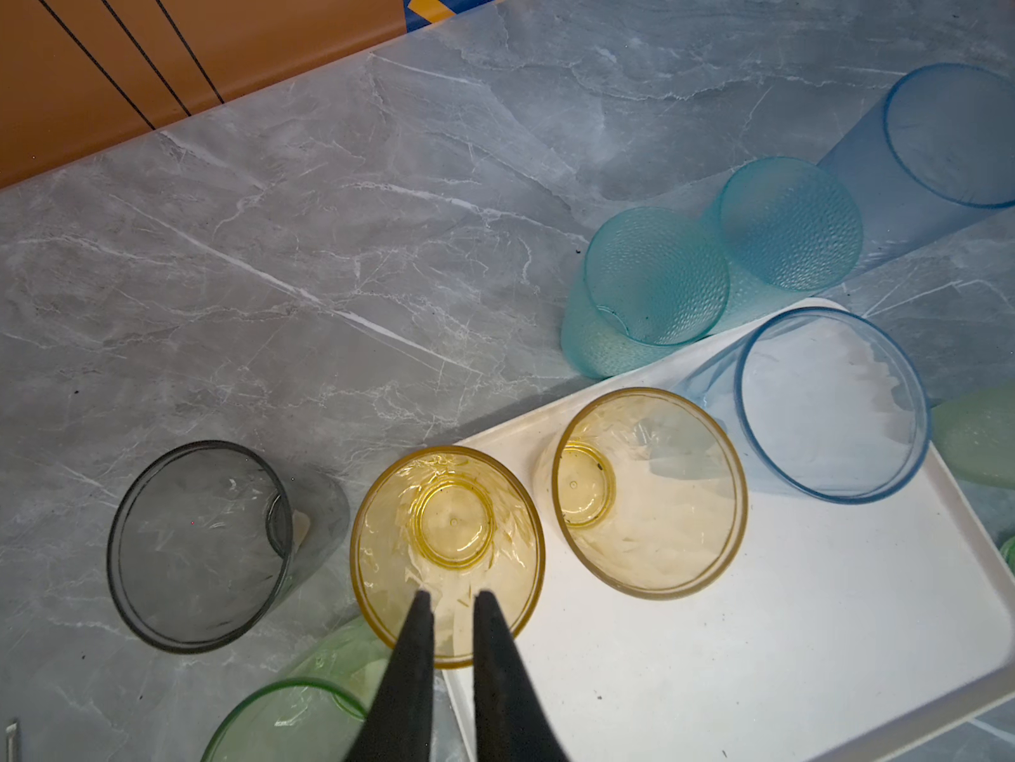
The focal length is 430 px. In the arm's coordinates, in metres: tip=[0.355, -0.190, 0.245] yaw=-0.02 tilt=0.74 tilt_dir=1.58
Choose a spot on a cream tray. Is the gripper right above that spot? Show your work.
Cream tray: pixel (784, 646)
Where the gripper would land: (459, 538)
Error right in the picture: about 0.222 m
Error up in the picture: about -0.068 m
Picture right, in the arm's axes = (cos(yaw), sin(yaw)) = (cos(-0.02), sin(-0.02)) = (1.000, -0.020)
Picture up, in the arm's axes = (-sin(yaw), cos(yaw)) = (0.020, 1.000)
Move = error right * picture right + error up * picture up = 0.222 * (1.000, -0.020) + (-0.068) * (0.020, 1.000) = (0.221, -0.072) m
New position = tip + move = (0.355, -0.190) + (0.221, -0.072) = (0.576, -0.262) m
Distance to move = sqrt(0.221^2 + (-0.072)^2) = 0.232 m
Lined up (within 0.02 m)? 0.232 >= 0.02, so no
